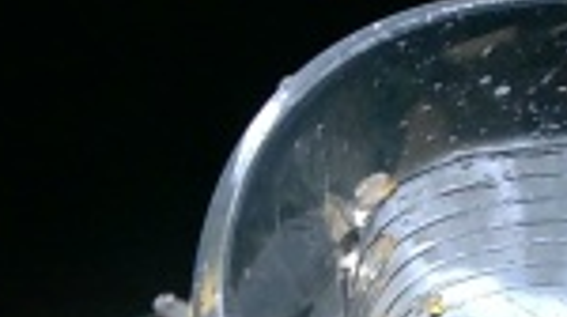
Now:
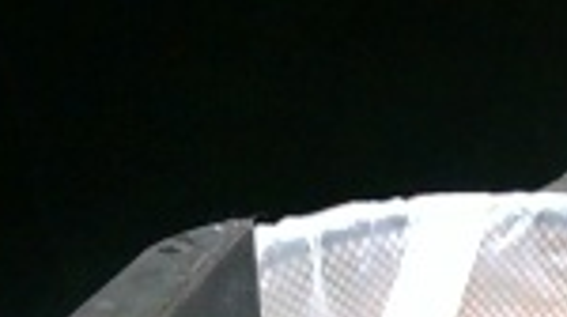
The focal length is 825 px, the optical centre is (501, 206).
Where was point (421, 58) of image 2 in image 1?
hidden
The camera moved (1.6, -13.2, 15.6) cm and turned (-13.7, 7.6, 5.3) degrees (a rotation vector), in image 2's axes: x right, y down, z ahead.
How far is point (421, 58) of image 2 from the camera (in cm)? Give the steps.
Same point in image 1: hidden, so can't triangulate
Depth by eye ≈ 127.1 cm
